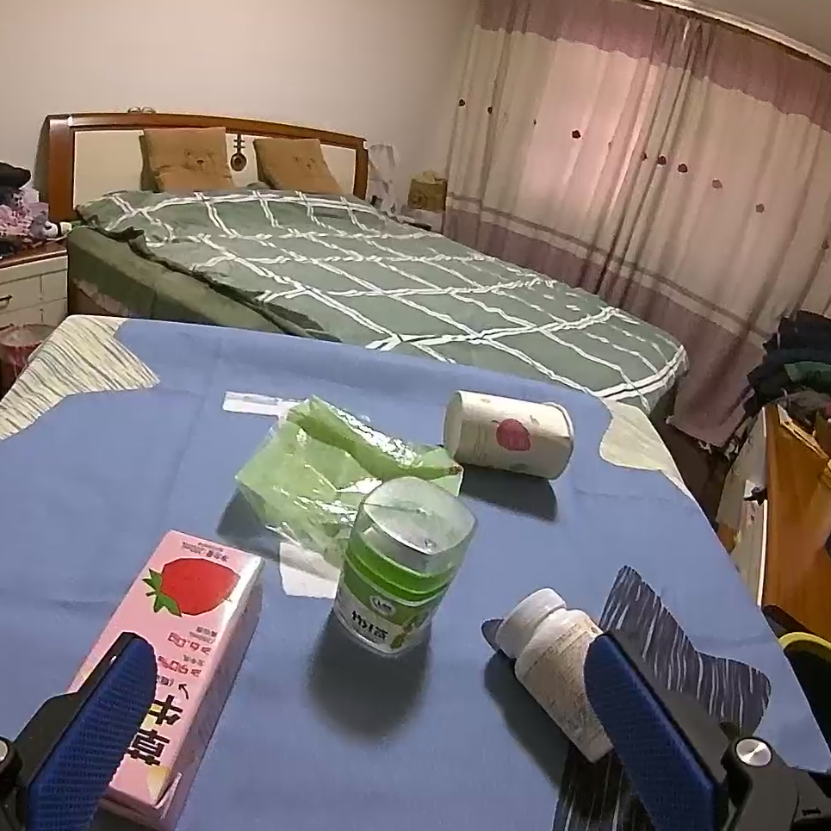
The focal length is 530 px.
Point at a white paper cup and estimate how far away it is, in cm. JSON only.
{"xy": [490, 431], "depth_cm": 37.7}
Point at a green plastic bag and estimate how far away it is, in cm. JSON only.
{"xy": [308, 477], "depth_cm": 34.6}
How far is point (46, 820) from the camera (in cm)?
5.9
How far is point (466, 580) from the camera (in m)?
0.310
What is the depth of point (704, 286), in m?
2.373
